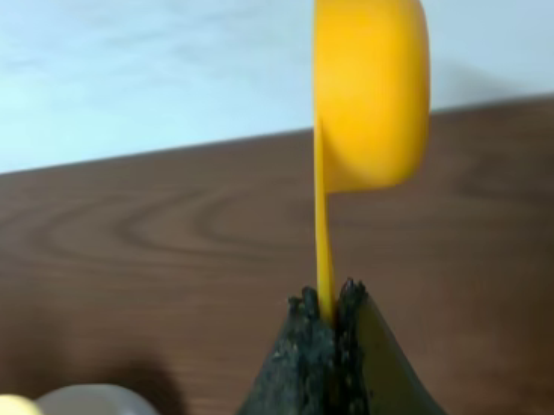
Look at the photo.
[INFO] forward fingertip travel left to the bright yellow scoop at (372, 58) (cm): 4.6
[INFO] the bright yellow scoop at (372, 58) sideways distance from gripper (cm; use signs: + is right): +1.3
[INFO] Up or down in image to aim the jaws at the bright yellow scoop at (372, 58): up
